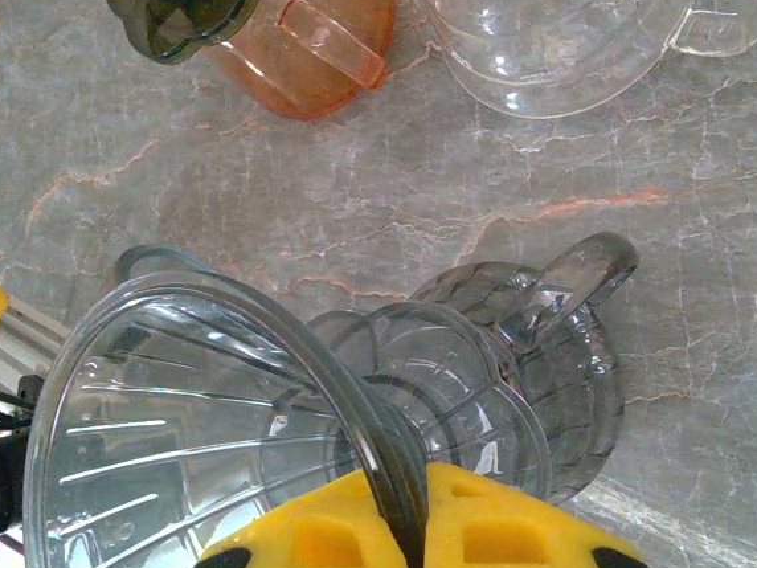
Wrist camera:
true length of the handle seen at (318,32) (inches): 2
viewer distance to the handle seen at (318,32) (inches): 8
